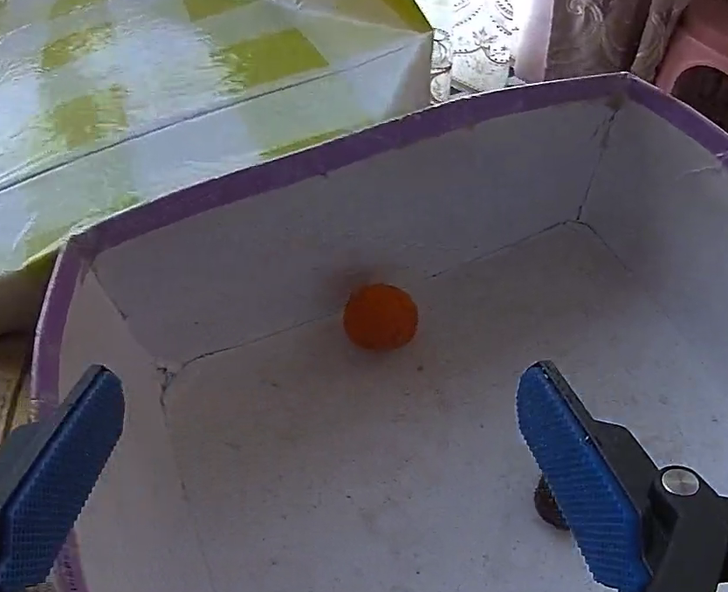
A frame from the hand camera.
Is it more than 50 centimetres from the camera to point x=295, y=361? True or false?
false

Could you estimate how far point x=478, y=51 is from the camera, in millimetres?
1081 millimetres

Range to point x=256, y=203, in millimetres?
221 millimetres

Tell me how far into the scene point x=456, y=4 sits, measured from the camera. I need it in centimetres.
97 centimetres

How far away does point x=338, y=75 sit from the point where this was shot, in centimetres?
26 centimetres

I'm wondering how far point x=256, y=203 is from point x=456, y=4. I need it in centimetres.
96 centimetres

